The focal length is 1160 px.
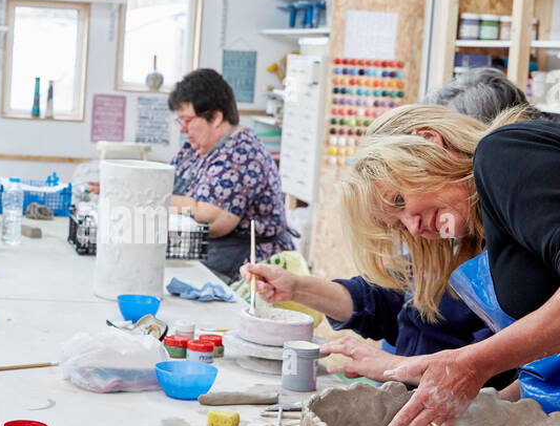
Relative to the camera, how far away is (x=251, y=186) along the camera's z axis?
4936 millimetres

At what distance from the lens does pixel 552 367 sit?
82.2 inches

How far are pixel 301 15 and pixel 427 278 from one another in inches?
257

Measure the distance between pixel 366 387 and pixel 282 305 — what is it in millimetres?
1356

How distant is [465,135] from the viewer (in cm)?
221

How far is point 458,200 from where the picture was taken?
87.5 inches

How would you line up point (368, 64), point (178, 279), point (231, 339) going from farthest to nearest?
point (368, 64)
point (178, 279)
point (231, 339)

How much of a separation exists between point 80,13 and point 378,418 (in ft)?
25.2

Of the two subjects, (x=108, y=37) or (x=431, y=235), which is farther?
(x=108, y=37)

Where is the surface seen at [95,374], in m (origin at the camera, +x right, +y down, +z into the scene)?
(-0.41, 0.36, 2.53)

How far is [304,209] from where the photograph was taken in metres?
8.16

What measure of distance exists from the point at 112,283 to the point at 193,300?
0.30 meters

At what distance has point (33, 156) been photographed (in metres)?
9.18

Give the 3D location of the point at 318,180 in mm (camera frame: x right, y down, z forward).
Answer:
(238, -198, 7415)

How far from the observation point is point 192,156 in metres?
5.66

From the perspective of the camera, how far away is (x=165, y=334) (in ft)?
9.97

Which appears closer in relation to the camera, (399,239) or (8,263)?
(399,239)

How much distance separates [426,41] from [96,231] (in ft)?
11.5

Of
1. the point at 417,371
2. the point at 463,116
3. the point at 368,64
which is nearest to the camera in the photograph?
the point at 417,371

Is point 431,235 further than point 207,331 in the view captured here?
No

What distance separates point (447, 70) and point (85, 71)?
4084 mm

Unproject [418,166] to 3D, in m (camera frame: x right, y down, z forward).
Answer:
(0.25, -0.08, 2.18)

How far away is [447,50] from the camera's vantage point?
19.7 feet
